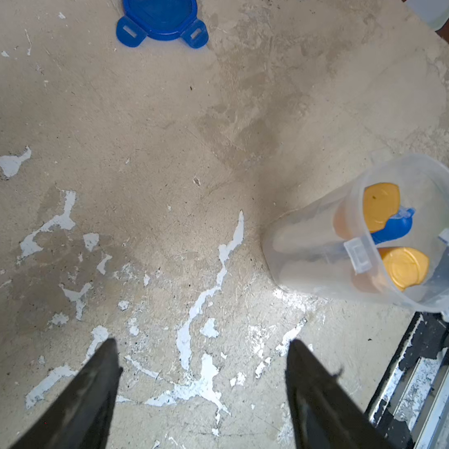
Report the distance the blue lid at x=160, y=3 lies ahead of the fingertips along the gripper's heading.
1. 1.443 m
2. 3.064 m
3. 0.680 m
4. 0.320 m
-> 4
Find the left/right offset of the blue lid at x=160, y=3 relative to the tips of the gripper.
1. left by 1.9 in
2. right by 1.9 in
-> 1
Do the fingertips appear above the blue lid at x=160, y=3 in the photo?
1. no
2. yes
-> 1
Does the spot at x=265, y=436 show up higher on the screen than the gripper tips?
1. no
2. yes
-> 1
